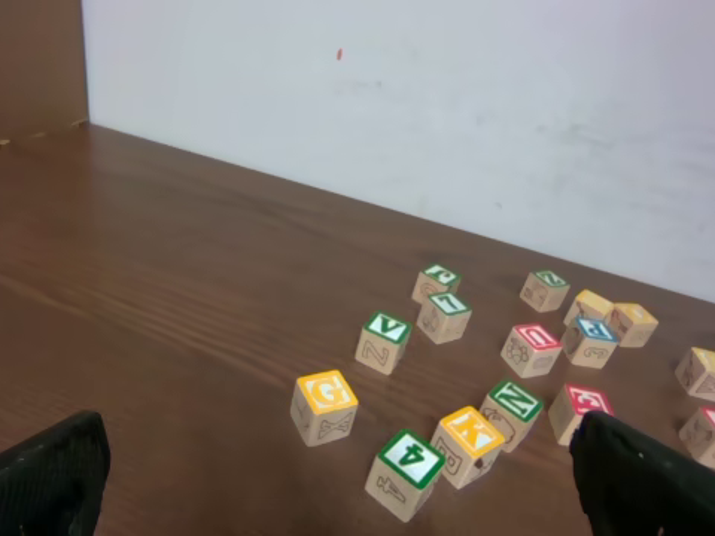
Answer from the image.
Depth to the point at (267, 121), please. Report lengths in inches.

24 inches, roughly.

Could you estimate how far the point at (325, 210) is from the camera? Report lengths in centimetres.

I'd say 59 centimetres.

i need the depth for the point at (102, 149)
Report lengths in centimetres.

It's roughly 61 centimetres from the lens.

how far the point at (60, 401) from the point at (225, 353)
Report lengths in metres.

That's roughly 0.11 metres.

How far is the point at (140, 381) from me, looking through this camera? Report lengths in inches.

Approximately 12 inches.

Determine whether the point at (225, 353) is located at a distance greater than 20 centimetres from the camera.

yes

